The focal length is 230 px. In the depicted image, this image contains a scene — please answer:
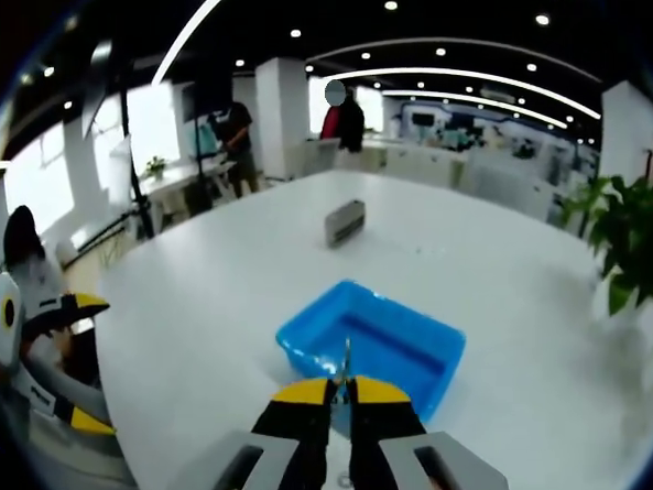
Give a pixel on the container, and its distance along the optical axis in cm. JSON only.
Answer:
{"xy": [369, 341], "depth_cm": 26.7}

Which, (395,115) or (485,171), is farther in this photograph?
(395,115)

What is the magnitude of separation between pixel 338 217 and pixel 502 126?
5.257m

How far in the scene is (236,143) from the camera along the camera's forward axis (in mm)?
2184

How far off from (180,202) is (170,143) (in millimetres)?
1803

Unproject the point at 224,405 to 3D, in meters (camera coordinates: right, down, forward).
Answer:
(-0.117, 0.174, 0.196)

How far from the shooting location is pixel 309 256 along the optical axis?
18.06 inches

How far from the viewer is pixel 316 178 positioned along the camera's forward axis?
103.3cm

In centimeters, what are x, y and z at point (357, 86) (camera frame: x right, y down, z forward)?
(74.4, -423.5, 513.0)

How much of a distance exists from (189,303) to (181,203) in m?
2.649

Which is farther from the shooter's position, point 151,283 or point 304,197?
point 304,197

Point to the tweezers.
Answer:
(347, 362)

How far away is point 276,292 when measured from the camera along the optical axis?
36.8 cm

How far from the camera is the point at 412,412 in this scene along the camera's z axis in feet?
0.205

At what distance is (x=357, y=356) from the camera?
0.824 ft

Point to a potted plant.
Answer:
[632,247]

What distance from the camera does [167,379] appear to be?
0.707 ft

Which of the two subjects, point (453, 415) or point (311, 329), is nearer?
point (453, 415)

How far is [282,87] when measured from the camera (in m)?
3.302

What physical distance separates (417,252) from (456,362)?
298 millimetres
